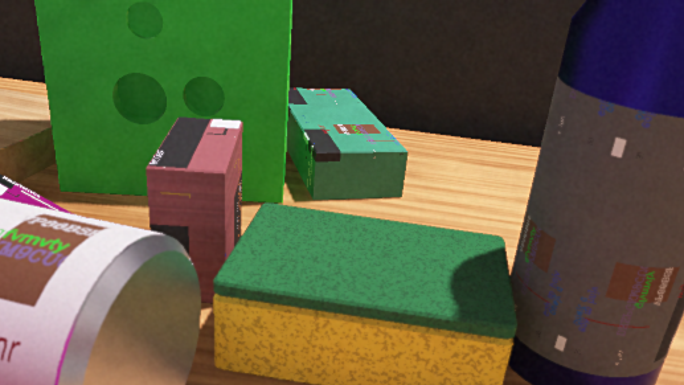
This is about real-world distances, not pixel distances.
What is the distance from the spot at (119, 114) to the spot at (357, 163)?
13.4 cm

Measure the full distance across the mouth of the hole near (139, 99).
2.8 cm

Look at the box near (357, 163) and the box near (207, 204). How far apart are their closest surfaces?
6.2 cm

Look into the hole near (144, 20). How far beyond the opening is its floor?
0.4 cm

